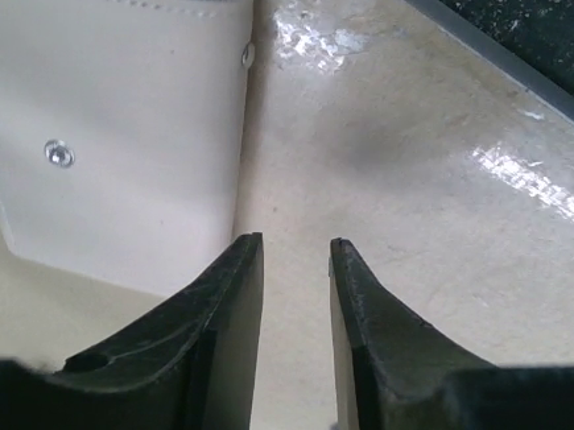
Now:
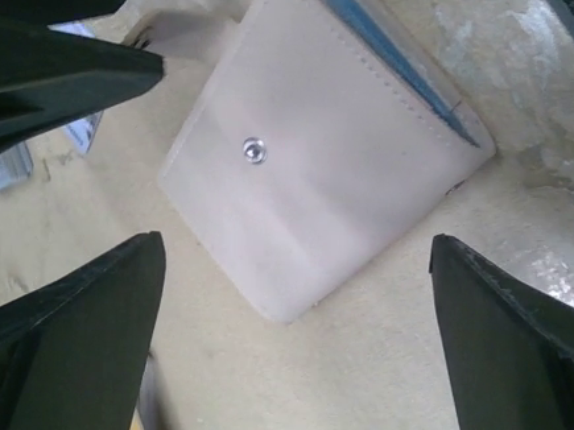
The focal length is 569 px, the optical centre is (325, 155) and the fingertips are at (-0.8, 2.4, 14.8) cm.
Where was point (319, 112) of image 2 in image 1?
[74, 69]
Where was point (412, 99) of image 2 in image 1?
out of view
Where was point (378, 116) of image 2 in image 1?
[124, 31]
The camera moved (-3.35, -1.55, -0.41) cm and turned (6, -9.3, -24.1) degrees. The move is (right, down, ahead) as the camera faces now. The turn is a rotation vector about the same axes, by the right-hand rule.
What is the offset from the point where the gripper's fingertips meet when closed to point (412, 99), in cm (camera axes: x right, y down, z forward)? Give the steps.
In image 1: out of view, so can't triangulate
Depth by eye ~ 14.8 cm
Right of the camera = (x - centre x) * depth / focal length = (412 - 325) * 14.8 / 569 = 2.3 cm
Down from the camera = (y - centre y) * depth / focal length = (99 - 155) * 14.8 / 569 = -1.5 cm
From the fingertips = (right, down, depth) - fingertips = (2.3, -1.5, 14.8) - (-0.8, 2.4, 14.8) = (3.1, -3.9, 0.0) cm
Between the fingers? no
